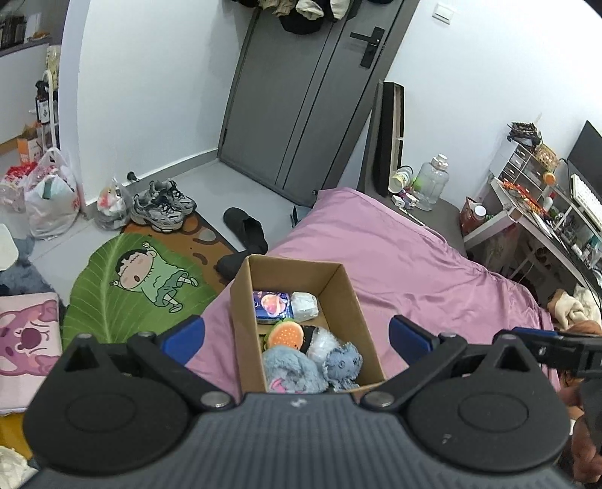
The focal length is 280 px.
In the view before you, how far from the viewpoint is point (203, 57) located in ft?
3.492

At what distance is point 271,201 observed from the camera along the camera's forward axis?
1524 millimetres

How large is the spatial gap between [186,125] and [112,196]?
56.9 centimetres

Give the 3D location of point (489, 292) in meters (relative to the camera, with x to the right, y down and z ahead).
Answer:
(0.542, 0.117, 0.656)

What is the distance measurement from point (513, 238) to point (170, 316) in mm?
1378

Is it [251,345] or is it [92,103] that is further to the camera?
[92,103]

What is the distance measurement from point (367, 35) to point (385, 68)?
0.182 metres

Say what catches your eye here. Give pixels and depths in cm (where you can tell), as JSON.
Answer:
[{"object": "blue tissue pack", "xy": [273, 305], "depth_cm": 42.0}, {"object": "water jug", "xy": [433, 181]}, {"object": "open cardboard box", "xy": [241, 301], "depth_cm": 36.7}, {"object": "pink bed sheet", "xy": [395, 256], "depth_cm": 65.0}, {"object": "green leaf rug", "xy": [124, 293], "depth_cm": 83.7}, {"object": "blue cat plush", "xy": [342, 363], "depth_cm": 33.1}]

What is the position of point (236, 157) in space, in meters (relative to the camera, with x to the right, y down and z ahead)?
(-0.373, -0.573, 1.627)

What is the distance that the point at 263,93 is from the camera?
1337 mm

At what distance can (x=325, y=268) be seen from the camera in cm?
43.7

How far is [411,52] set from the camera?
92.2 centimetres

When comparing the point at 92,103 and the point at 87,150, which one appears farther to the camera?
the point at 87,150

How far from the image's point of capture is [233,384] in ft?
1.090

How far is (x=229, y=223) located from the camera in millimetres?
1244

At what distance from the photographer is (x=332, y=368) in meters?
0.325

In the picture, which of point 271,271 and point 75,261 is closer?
point 271,271

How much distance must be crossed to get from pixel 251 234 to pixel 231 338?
2.740 feet
